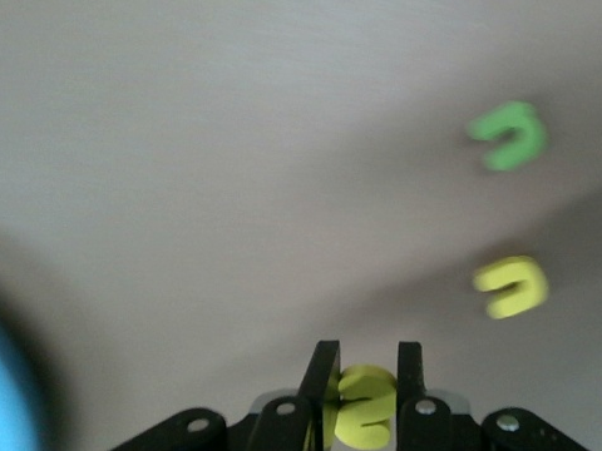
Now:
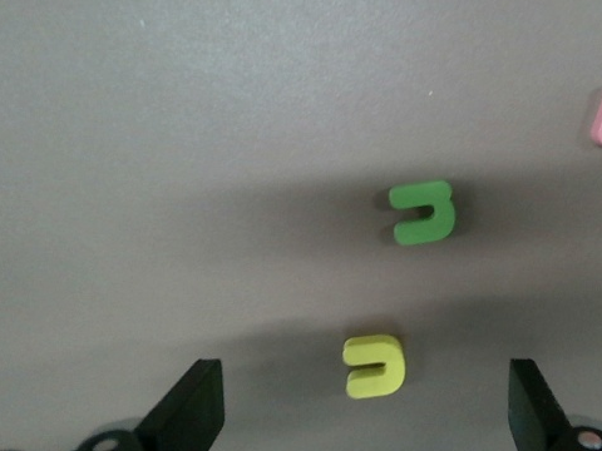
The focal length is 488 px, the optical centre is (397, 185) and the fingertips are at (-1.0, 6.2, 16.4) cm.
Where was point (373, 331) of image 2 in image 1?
[500, 255]
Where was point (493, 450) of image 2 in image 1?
out of view
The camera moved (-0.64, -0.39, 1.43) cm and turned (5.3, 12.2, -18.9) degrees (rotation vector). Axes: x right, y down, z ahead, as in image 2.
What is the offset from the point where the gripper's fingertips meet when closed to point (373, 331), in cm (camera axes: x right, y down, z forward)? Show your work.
Same point in image 1: (500, 255)
Lens distortion: small
Without the rotation = (500, 255) rotated by (-5.3, -12.2, 18.9) degrees = (362, 313)
Shift in y = 313 − 331 = -18 px
Pixels from centre = 313 − 185 = 128 px
Depth = (focal length × move down − pixels from centre × move ahead) / shift = (488 × (-0.39) − 128 × 1.43) / (-18) = (-190.32 − 183.04) / (-18) = -373.36 / (-18) = 20.7 cm
Right of the camera = (x − centre x) × depth / focal length = (373 − 397) × 20.7 / 488 = -1.0 cm
Down from the camera = (y − centre y) × depth / focal length = (331 − 185) × 20.7 / 488 = 6.2 cm
Offset = (right, down, depth) − fingertips = (-1.0, 6.2, 20.7) − (-1.0, 6.2, 16.4) = (0.0, 0.0, 4.3) cm
If I closed now, would that point be between the fingertips? no
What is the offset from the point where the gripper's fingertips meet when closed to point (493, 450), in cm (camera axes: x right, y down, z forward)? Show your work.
Same point in image 1: out of view, so can't triangulate
Depth ≈ 21.4 cm
Right of the camera = (x − centre x) × depth / focal length = (493 − 397) × 21.4 / 488 = 4.2 cm
Down from the camera = (y − centre y) × depth / focal length = (450 − 185) × 21.4 / 488 = 11.6 cm
Offset = (right, down, depth) − fingertips = (4.2, 11.6, 21.4) − (-1.0, 6.2, 16.4) = (5.2, 5.4, 5.0) cm
If I closed now, would that point be between the fingertips? no
